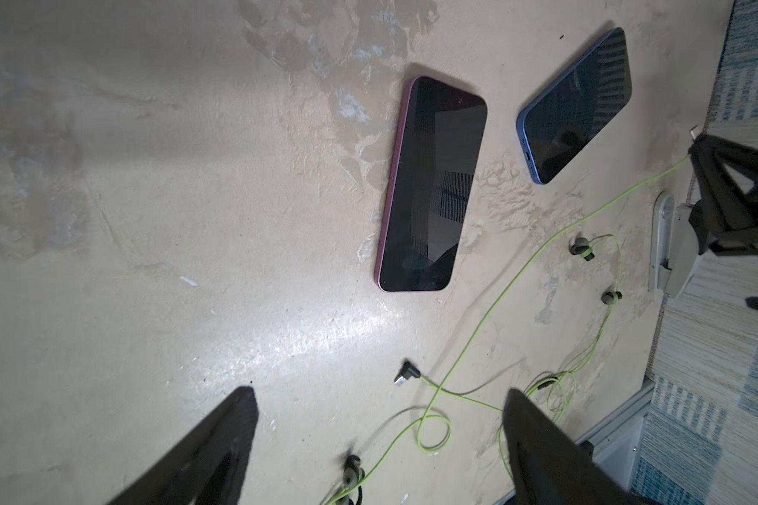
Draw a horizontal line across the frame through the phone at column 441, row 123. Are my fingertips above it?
No
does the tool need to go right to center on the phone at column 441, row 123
Yes
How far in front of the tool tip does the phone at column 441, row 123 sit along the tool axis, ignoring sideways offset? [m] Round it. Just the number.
0.16
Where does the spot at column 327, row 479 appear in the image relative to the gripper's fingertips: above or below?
Below
